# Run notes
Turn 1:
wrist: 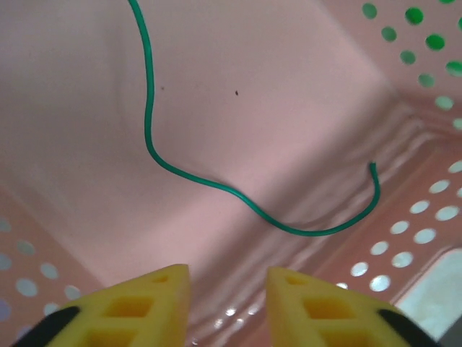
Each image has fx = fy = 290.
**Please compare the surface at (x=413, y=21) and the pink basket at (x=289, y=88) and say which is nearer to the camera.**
surface at (x=413, y=21)

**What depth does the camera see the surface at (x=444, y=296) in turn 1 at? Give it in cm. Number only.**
17.0

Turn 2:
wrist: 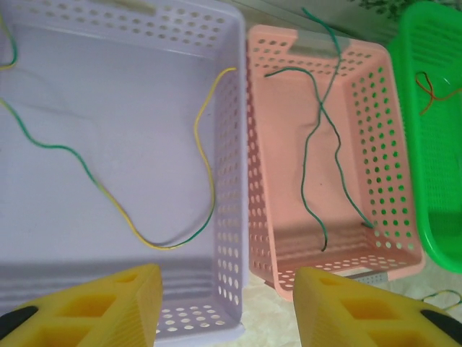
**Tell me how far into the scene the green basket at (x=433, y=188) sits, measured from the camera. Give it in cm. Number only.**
47.7

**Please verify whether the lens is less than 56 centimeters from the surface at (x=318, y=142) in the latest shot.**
Yes.

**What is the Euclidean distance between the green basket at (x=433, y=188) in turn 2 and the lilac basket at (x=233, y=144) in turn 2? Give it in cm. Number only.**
38.8

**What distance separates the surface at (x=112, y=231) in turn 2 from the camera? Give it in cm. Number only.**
30.9

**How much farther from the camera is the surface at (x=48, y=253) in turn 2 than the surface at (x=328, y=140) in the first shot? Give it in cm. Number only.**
12.9

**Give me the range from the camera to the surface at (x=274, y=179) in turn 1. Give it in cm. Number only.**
15.6

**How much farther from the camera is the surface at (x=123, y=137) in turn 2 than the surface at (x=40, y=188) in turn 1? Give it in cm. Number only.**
18.3

